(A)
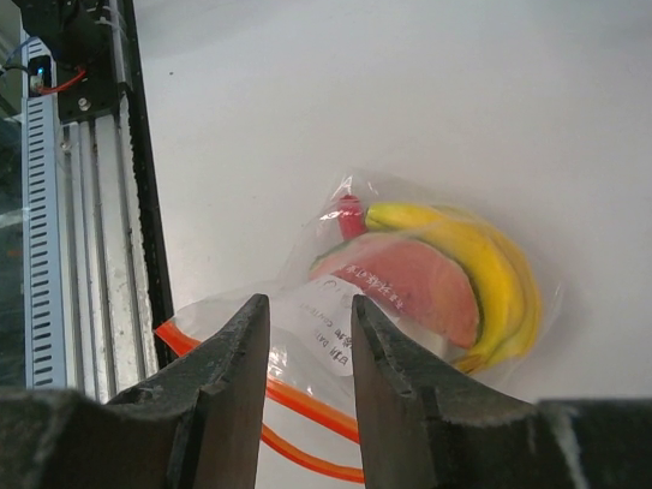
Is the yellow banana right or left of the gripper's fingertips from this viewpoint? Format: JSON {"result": "right"}
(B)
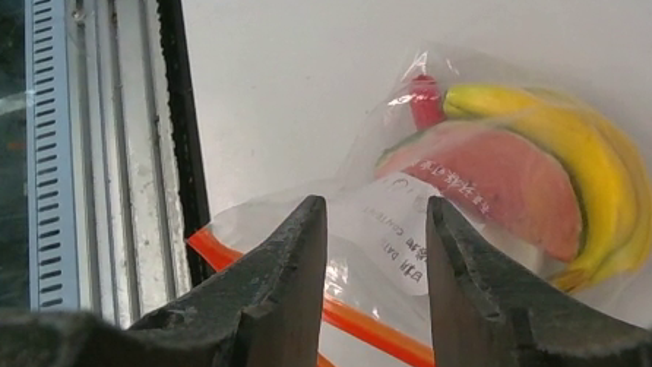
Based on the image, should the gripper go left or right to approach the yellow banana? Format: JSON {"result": "right"}
